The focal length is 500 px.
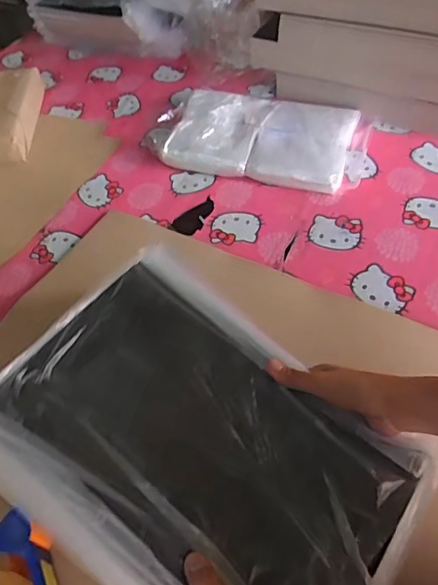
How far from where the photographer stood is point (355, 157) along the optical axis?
2.999 ft

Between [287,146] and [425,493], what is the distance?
61.0 cm

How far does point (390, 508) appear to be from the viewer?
0.469 m

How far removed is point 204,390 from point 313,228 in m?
0.399

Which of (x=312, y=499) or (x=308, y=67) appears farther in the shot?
(x=308, y=67)

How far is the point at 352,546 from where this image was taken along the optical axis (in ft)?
1.474

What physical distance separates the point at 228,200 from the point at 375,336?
13.23 inches

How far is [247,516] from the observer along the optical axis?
463 millimetres

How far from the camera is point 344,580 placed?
0.437m

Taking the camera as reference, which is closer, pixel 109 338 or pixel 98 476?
pixel 98 476

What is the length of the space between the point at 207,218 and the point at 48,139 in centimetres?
39.8

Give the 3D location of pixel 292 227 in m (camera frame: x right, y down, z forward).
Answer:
(0.120, -0.108, 0.825)

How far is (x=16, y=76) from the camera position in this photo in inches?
39.90

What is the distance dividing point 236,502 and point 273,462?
0.050m

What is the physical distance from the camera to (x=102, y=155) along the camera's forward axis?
967 millimetres

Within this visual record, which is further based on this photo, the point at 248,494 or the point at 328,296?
the point at 328,296

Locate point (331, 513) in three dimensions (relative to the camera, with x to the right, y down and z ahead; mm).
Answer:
(99, 194, 467)

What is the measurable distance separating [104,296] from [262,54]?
0.678m

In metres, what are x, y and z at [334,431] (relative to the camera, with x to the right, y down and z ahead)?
(0.112, 0.133, 0.504)

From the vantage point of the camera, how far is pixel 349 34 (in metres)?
0.879

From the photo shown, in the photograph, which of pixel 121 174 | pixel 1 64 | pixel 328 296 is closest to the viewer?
pixel 328 296

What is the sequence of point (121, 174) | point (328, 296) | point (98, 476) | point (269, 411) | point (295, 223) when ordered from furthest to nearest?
point (121, 174)
point (295, 223)
point (328, 296)
point (269, 411)
point (98, 476)

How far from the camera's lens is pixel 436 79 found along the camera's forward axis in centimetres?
88.2
